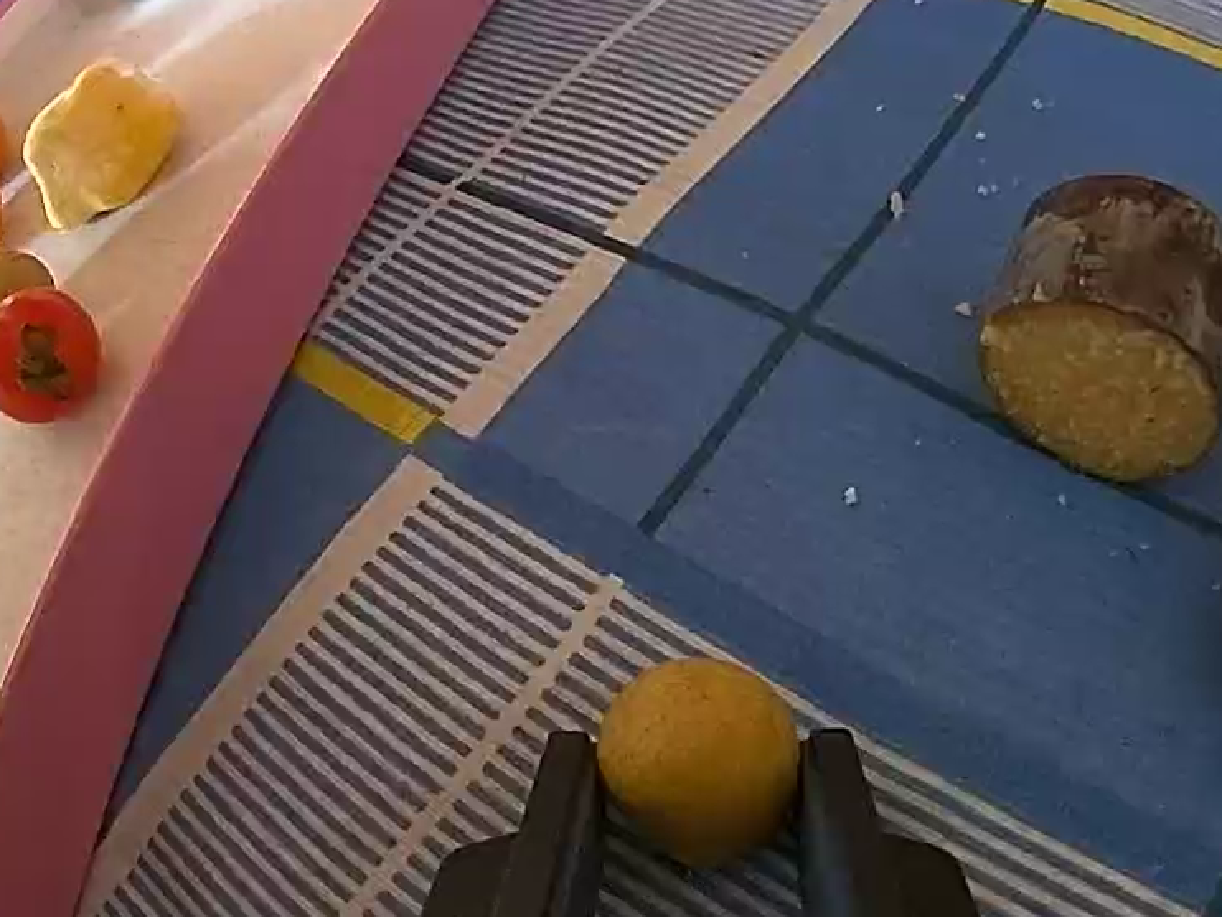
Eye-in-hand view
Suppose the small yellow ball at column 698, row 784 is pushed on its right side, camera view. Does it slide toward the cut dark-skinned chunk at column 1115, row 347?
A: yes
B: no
B
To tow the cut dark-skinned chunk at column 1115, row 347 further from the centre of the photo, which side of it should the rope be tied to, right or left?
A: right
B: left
A
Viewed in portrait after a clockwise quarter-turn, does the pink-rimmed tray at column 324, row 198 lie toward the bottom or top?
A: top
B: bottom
A
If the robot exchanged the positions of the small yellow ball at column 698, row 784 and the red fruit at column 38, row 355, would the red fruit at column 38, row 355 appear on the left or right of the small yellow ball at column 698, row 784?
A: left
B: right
B
